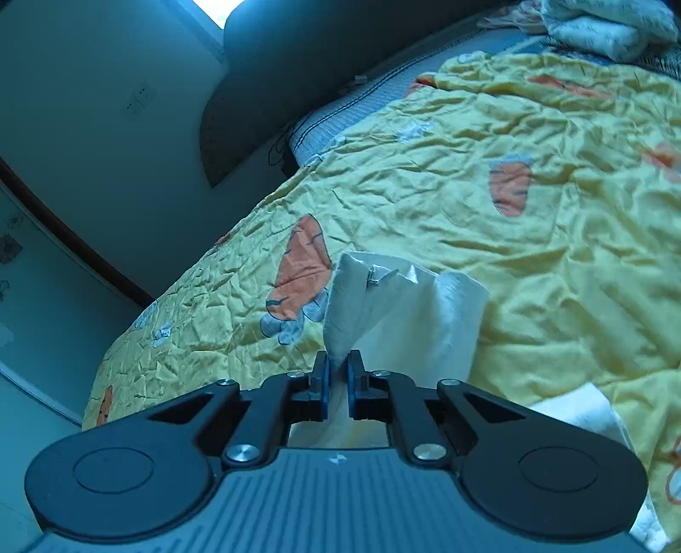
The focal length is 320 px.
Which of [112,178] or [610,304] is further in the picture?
[112,178]

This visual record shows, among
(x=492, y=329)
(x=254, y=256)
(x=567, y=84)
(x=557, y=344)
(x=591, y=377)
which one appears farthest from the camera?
(x=254, y=256)

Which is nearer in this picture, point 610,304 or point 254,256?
point 610,304

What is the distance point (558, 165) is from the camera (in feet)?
0.743

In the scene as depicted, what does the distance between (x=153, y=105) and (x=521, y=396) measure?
4.676 feet

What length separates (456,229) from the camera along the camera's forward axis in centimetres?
26.6

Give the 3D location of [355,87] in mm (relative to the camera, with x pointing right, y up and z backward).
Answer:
(57, 700, -961)

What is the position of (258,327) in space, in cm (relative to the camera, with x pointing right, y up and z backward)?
(-9.2, -4.7, -35.2)

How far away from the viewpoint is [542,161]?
24.2cm

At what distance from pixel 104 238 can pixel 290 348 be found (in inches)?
57.82

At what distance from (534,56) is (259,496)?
0.644 m

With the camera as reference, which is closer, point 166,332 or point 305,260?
point 305,260

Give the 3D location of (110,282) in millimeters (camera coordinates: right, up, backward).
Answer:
(-1163, 22, -1318)

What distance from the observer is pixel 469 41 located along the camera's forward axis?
0.720 meters

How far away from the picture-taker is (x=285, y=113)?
1093mm

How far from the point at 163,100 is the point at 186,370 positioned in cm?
114.7

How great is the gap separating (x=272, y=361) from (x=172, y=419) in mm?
243

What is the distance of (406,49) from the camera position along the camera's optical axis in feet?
3.253

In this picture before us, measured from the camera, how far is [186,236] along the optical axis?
1.341m

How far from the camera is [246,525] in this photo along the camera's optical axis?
1.53 inches

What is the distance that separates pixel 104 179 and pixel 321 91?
1025mm

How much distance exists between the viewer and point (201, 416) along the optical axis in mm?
67

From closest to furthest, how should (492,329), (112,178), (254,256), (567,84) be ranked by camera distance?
(492,329)
(567,84)
(254,256)
(112,178)
